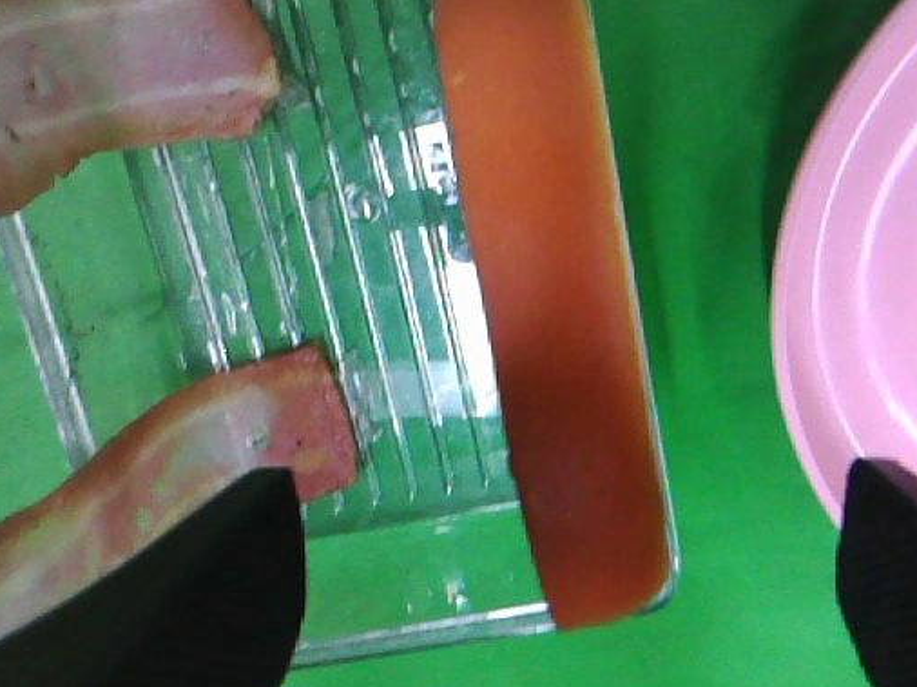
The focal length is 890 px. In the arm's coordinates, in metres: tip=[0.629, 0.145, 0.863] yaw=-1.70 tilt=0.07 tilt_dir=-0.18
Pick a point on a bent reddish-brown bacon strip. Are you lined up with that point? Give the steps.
Bent reddish-brown bacon strip: at (138, 46)
Where the gripper would land: (566, 527)
Gap right in the picture ≈ -0.107 m
Gap up in the picture ≈ 0.056 m
Picture right, in the arm's axes = (cos(yaw), sin(yaw)) = (cos(-1.70), sin(-1.70)) = (-0.129, -0.992)
Picture up, in the arm's axes = (-sin(yaw), cos(yaw)) = (0.992, -0.129)
Move = gap right × picture right + gap up × picture up = -0.107 × (-0.129, -0.992) + 0.056 × (0.992, -0.129) = (0.069, 0.099) m
Target = tip + move = (0.629, 0.145) + (0.069, 0.099) = (0.698, 0.244) m
Length of the move = √(0.069² + 0.099²) = 0.121 m
Lined up (within 0.02 m)? 0.121 ≥ 0.02, so no
